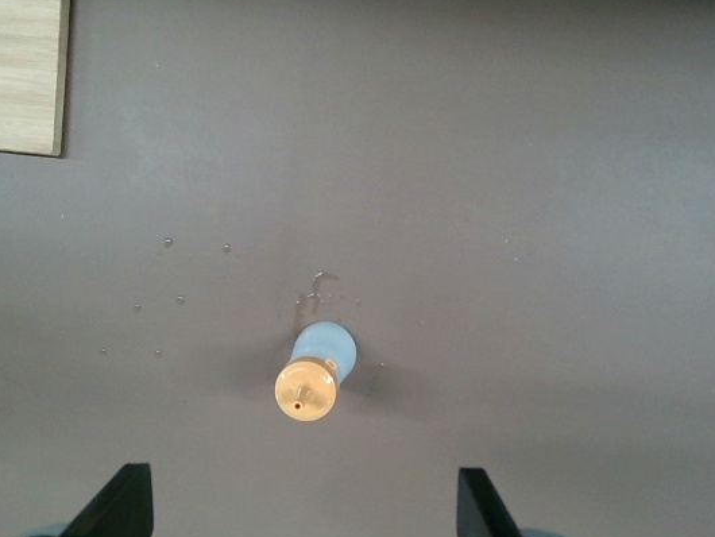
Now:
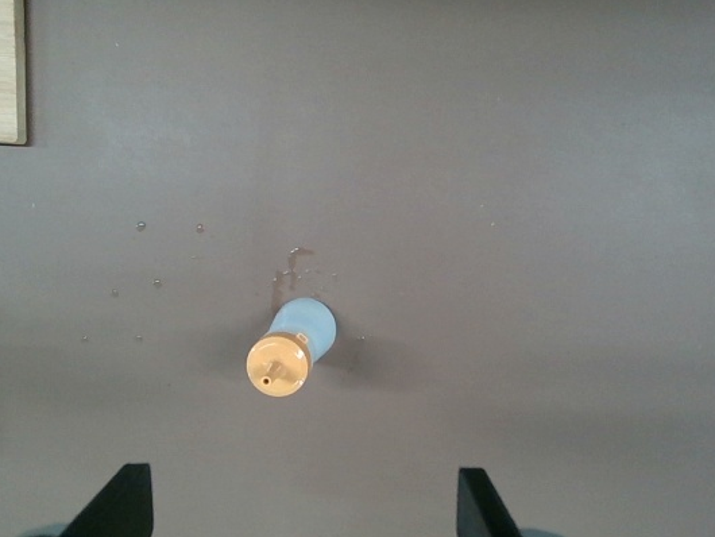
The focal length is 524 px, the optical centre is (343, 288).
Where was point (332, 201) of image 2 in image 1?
[359, 228]
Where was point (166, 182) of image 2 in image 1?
[196, 201]
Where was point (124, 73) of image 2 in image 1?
[162, 92]
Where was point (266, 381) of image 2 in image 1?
[297, 406]
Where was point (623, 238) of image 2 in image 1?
[642, 279]
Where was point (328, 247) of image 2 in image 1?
[353, 273]
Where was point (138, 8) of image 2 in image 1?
[180, 31]
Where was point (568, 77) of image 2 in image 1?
[595, 121]
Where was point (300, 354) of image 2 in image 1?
[329, 379]
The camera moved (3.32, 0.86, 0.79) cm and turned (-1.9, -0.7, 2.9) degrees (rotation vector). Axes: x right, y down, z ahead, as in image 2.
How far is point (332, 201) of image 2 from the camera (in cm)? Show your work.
In image 1: (359, 228)
Lens distortion: small
Corrected for the turn = (359, 228) rotated by (1.9, 0.7, -2.9) degrees = (362, 209)
Disparity in x = 362 - 332 = 30 px
Pixels from centre = 362 - 343 = 19 px
Depth = (focal length * move right - pixels from centre * move ahead) / disparity = (524 * 3.32 - 19 * 0.79) / 30 = (1739.68 - 15.01) / 30 = 1724.67 / 30 = 57.5 cm
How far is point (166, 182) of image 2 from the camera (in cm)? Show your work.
In image 1: (196, 201)
Lens distortion: small
Corrected for the turn = (196, 201) rotated by (1.9, 0.7, -2.9) degrees = (197, 191)
Disparity in x = 197 - 166 = 31 px
Pixels from centre = 197 - 343 = -146 px
Depth = (focal length * move right - pixels from centre * move ahead) / disparity = (524 * 3.32 - (-146) * 0.79) / 31 = (1739.68 - (-115.34)) / 31 = 1855.02 / 31 = 59.8 cm
